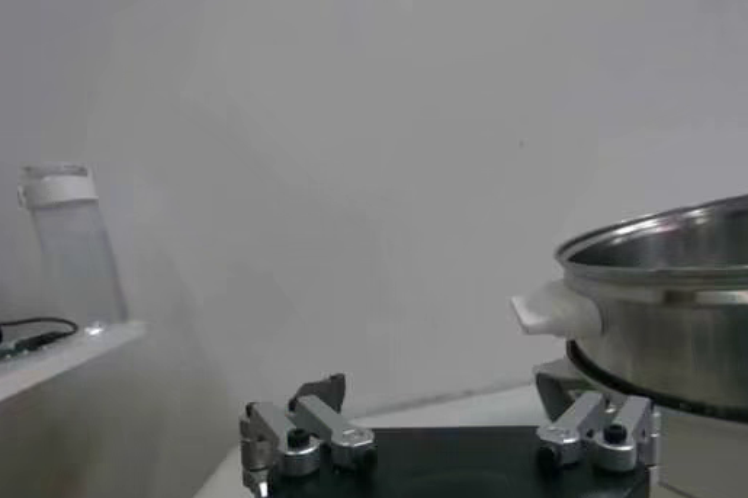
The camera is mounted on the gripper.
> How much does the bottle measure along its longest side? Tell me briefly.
Estimated 0.193m.
